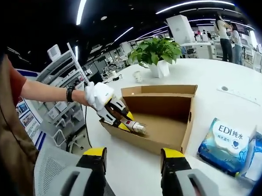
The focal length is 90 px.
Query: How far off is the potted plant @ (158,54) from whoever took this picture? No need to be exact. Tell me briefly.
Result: Estimated at 0.52 m.
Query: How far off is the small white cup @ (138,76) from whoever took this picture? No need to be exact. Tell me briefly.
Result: Estimated at 0.71 m.
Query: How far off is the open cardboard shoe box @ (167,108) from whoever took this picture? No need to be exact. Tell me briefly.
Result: Estimated at 0.29 m.
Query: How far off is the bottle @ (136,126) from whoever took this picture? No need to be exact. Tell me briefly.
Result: Estimated at 0.28 m.
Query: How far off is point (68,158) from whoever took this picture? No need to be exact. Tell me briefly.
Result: Estimated at 0.18 m.
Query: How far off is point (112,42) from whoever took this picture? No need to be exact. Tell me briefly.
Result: Estimated at 4.93 m.
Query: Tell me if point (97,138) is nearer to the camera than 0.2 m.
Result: no
